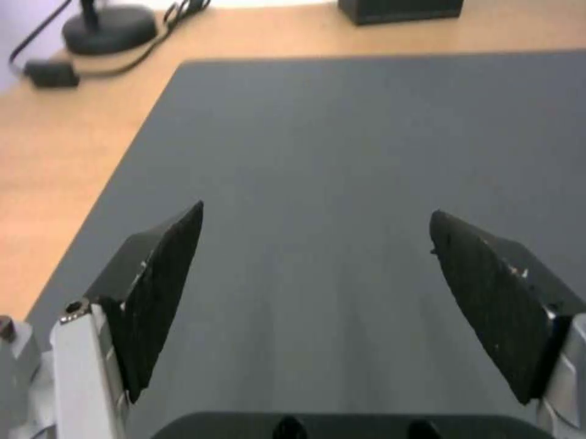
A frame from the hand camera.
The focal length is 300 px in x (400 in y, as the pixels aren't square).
Find the distance between point (63,72) and the camera. (in centimetres) Answer in a sentence.
=> The distance from the camera to point (63,72) is 41.4 centimetres.
What distance separates point (63,72) from point (129,63)? (in centimetres) Answer in a sentence.
=> A string stretched from point (63,72) to point (129,63) would measure 9.0 centimetres.
distance from camera to point (143,141)? (in centimetres) Answer in a sentence.
=> The image puts point (143,141) at a depth of 31.0 centimetres.
what is distance of point (129,63) to the camera
(in centimetres) Answer in a sentence.
=> The range from the camera to point (129,63) is 47.0 centimetres.
Can you tell how far point (356,152) is from the camera? (in centimetres) Answer in a sentence.
=> Relative to the camera, point (356,152) sits at a depth of 28.8 centimetres.
How far is point (47,189) from where the picture was taken? (in centimetres) Answer in a sentence.
=> Point (47,189) sits 27.5 centimetres from the camera.
